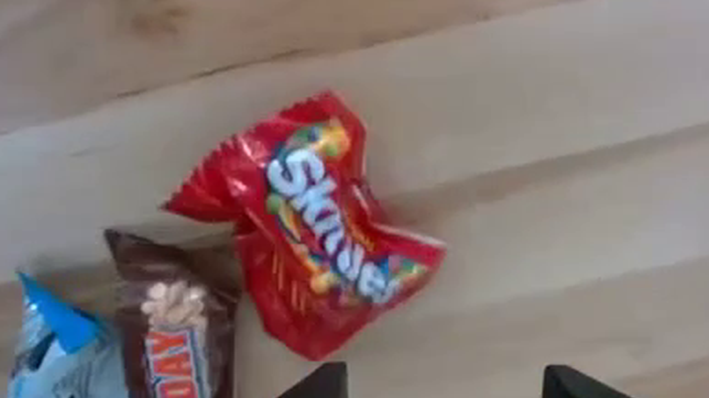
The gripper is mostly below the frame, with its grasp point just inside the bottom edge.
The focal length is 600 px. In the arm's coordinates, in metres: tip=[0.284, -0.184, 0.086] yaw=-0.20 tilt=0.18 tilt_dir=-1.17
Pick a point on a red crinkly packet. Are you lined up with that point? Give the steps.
Red crinkly packet: pixel (334, 265)
Spot straight below the gripper: (397, 212)
Offset right in the image ≈ -0.021 m
Offset up in the image ≈ -0.007 m
Image right, in the arm's axes = (cos(yaw), sin(yaw)) = (cos(-0.20), sin(-0.20)) = (0.980, -0.199)
Image up, in the arm's axes = (-sin(yaw), cos(yaw)) = (0.199, 0.980)
Move = offset right · image right + offset up · image up = -0.021 · (0.980, -0.199) + (-0.007) · (0.199, 0.980) = (-0.022, -0.003) m
New position = tip + move = (0.284, -0.184) + (-0.022, -0.003) = (0.262, -0.187) m
Distance to move = √((-0.022)² + (-0.003)²) = 0.022 m
Lined up (within 0.02 m)? 0.022 ≥ 0.02, so no
